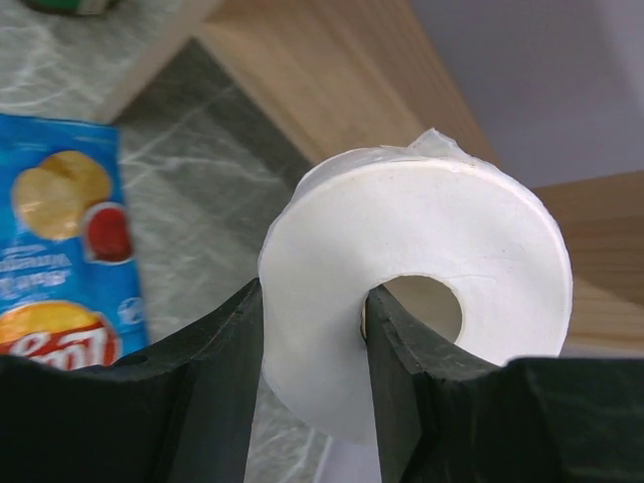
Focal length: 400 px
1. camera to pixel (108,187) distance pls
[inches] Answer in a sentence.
Looking through the camera, pixel (108,187) is about 13.8 in away.
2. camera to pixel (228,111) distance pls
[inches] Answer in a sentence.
Looking through the camera, pixel (228,111) is about 18.6 in away.
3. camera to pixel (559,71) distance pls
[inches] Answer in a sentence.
Looking through the camera, pixel (559,71) is about 18.3 in away.
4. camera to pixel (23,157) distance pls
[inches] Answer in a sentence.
Looking through the camera, pixel (23,157) is about 11.8 in away.
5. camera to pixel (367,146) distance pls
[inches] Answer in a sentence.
Looking through the camera, pixel (367,146) is about 12.2 in away.
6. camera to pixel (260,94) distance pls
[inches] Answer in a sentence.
Looking through the camera, pixel (260,94) is about 9.9 in away.
